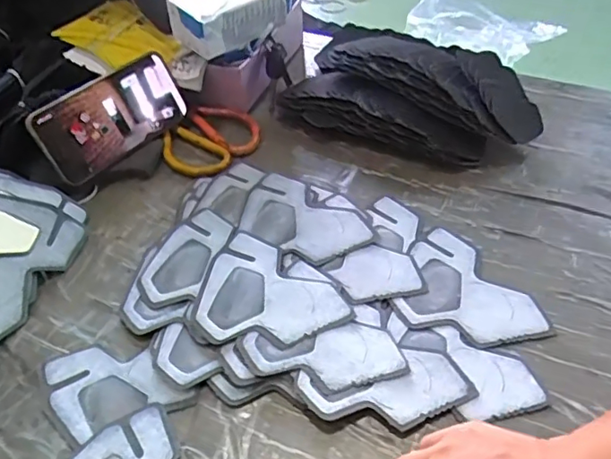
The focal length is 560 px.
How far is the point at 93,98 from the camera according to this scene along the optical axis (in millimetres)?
533

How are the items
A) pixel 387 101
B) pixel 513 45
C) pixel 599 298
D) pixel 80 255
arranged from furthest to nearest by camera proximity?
pixel 513 45, pixel 387 101, pixel 80 255, pixel 599 298

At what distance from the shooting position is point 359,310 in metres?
0.444

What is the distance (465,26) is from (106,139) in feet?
1.426

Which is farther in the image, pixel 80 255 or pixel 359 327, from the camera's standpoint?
pixel 80 255

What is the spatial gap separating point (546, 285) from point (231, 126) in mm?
358

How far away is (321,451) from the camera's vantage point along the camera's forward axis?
0.378 m

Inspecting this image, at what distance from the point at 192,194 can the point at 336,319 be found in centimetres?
20.2

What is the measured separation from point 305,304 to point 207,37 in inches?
11.05

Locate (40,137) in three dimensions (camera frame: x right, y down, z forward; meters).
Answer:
(-0.239, -0.083, 0.505)

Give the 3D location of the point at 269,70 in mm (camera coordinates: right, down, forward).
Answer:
(-40, -174, 612)

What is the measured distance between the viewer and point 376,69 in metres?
0.568

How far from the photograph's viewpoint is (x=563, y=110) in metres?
0.620

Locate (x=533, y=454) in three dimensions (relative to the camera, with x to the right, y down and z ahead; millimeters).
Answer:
(117, 116, 288)

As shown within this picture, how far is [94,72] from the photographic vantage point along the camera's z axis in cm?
58.6

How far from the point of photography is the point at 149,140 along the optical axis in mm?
577

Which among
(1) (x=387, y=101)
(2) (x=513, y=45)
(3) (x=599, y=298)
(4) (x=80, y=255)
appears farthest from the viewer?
(2) (x=513, y=45)

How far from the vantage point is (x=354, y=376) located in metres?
0.400

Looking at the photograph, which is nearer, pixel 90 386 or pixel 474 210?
pixel 90 386

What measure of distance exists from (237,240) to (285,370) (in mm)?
133

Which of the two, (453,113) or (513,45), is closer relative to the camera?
(453,113)

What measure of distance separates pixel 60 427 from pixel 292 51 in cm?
48.7

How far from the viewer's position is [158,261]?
1.595 ft
